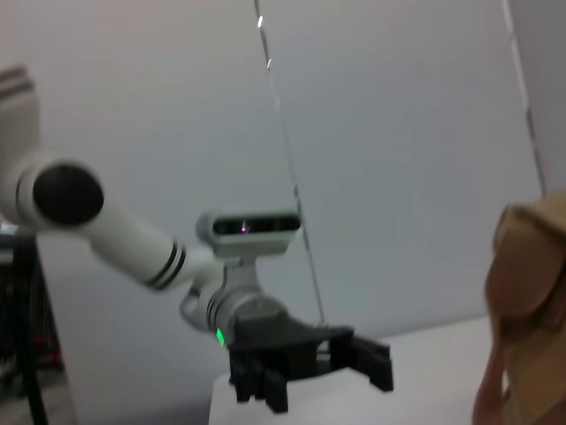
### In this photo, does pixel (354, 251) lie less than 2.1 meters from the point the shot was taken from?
yes

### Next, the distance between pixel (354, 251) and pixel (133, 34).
around 495 millimeters

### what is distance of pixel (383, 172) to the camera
around 889 millimeters

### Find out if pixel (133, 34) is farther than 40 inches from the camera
no

